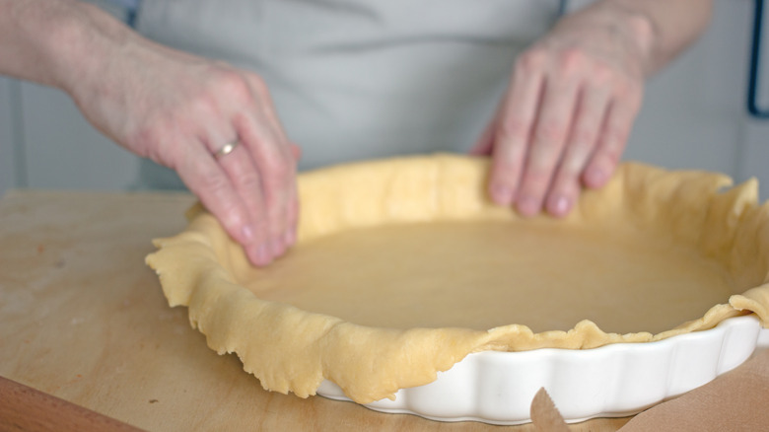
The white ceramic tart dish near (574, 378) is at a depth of forty-five centimetres.
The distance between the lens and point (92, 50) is fifty-seven centimetres.
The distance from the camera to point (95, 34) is fifty-seven centimetres.
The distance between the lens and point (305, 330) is forty-six centimetres.
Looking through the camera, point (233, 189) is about fifty-seven centimetres away.
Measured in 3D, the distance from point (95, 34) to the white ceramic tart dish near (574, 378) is thirty-four centimetres.
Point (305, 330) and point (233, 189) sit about fifteen centimetres from each other.
